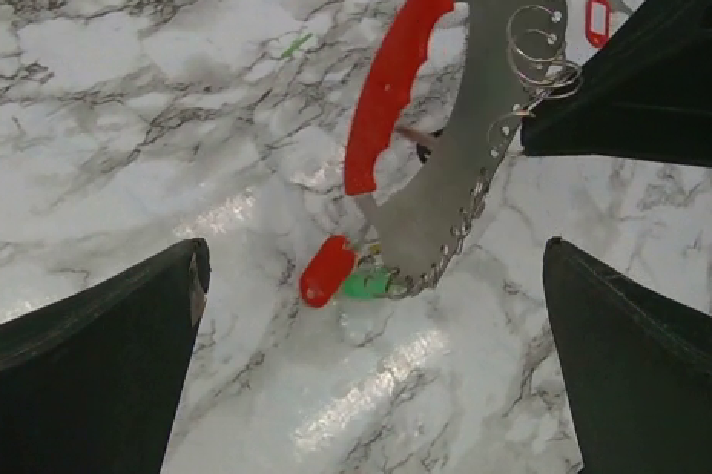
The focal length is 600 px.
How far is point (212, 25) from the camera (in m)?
0.352
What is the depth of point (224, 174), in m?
0.331
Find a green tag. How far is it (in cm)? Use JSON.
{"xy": [367, 286], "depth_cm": 31.9}
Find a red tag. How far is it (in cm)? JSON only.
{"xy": [329, 270], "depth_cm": 32.8}
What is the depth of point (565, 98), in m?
0.226
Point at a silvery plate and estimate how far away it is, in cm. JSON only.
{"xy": [470, 163], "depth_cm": 24.6}
